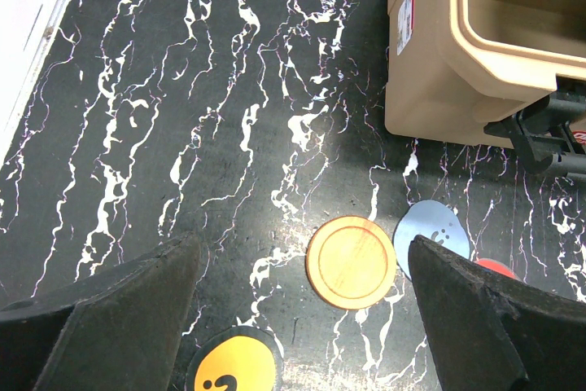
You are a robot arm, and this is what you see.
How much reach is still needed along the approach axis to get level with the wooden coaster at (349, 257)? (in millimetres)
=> 94 mm more.
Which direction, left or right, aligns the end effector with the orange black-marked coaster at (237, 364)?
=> Left for the orange black-marked coaster at (237, 364).
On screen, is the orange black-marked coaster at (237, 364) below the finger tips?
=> Yes.
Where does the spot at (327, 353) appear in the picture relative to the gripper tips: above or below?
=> The spot at (327, 353) appears below the gripper tips in the picture.
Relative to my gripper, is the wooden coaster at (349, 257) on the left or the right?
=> Right, no doubt.
